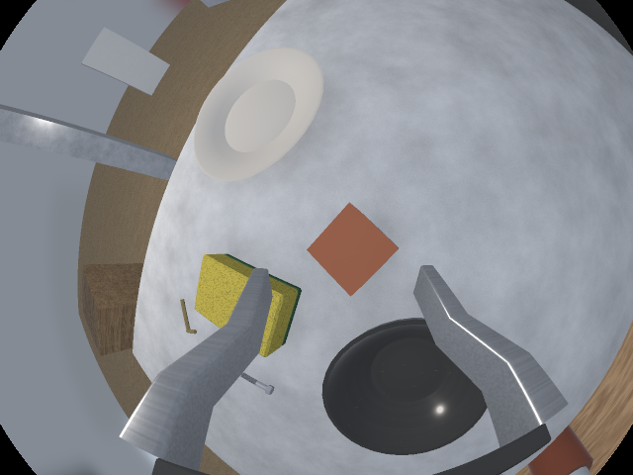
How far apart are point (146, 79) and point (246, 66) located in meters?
2.648

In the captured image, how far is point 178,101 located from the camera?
4.731 ft

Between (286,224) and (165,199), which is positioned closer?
(286,224)

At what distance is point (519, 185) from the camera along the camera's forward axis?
12.2cm

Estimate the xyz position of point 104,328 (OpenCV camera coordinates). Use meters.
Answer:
(-1.292, 0.551, 0.884)

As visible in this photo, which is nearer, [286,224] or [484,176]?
[484,176]

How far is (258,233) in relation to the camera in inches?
7.90

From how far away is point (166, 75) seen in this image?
164.1 centimetres

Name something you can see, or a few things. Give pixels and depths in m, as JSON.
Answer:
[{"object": "sponge", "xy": [226, 290], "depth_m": 0.171}, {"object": "cube", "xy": [352, 248], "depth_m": 0.130}, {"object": "bolt", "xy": [258, 383], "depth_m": 0.189}, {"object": "plate", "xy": [257, 113], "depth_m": 0.205}, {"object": "hex key", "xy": [186, 318], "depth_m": 0.234}, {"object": "bowl", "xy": [400, 391], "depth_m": 0.145}]

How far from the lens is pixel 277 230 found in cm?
19.4

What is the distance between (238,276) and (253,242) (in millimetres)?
43

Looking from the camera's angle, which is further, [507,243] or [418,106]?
[418,106]

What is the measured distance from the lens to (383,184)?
0.163 meters

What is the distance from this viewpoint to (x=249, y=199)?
206mm

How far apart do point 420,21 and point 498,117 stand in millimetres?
140

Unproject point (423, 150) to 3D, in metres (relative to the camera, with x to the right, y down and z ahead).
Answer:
(0.081, -0.066, 0.152)

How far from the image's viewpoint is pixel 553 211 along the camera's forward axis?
10.9cm

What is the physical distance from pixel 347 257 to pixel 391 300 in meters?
0.057
